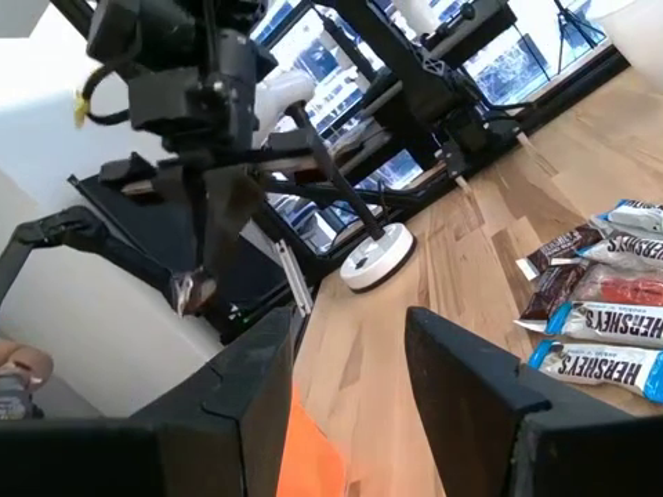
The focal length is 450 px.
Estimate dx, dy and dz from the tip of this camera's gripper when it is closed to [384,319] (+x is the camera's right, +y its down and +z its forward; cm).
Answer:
(5.8, 6.8, 44.8)

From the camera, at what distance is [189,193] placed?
329 millimetres

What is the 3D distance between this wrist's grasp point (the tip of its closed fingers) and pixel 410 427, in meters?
0.30

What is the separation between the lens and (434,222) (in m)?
0.68

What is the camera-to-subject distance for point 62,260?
1.16 meters

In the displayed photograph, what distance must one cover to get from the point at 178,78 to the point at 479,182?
50.6 centimetres

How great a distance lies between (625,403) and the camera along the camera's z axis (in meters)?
0.27

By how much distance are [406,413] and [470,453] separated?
0.34 meters

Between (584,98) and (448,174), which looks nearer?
(584,98)

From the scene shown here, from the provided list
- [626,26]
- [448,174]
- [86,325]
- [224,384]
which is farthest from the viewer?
[86,325]

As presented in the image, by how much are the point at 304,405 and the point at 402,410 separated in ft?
0.54

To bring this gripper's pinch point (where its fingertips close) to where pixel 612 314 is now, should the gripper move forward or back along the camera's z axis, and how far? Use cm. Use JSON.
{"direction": "forward", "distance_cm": 19.9}

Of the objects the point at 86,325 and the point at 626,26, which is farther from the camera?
the point at 86,325

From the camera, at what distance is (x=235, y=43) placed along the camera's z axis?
0.36 m

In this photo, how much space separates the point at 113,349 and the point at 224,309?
44.2cm

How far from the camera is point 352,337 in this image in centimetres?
58.0

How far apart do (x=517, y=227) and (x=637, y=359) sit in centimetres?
25.3

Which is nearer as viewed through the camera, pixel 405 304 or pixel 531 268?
pixel 531 268

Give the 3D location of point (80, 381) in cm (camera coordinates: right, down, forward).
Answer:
(-73.3, 39.0, 127.8)

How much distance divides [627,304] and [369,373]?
0.26 meters

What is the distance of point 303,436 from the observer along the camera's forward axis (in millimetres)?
365

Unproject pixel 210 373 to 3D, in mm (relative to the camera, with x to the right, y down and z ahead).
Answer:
(-19, 20, 71)

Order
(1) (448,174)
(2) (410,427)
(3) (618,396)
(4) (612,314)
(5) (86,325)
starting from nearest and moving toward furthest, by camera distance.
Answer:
(3) (618,396)
(4) (612,314)
(2) (410,427)
(1) (448,174)
(5) (86,325)

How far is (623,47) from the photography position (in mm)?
493

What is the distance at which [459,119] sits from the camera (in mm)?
701

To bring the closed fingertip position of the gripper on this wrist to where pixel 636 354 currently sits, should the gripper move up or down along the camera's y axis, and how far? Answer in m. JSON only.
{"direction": "down", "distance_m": 0.044}

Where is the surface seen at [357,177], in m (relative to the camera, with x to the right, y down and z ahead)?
(0.069, -0.195, 1.251)
